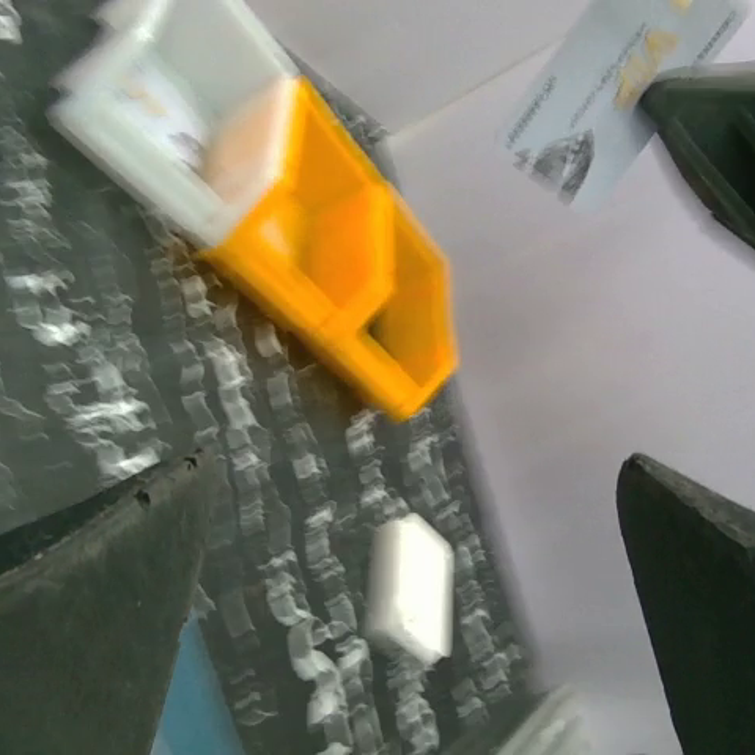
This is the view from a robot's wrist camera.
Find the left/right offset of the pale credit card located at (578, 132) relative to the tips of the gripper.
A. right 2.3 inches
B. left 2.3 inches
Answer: A.
